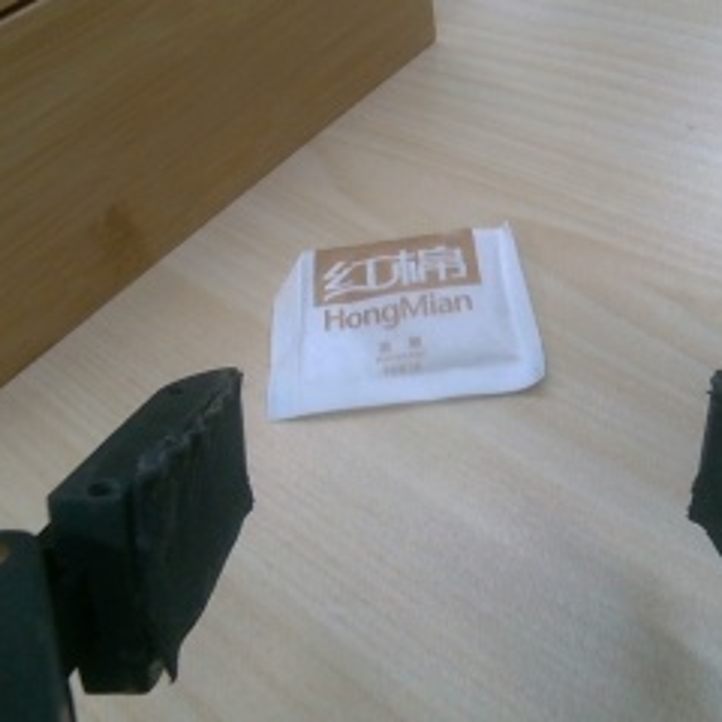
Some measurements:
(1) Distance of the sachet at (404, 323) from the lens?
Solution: 164 millimeters
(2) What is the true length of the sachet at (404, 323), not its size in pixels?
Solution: 68 millimeters
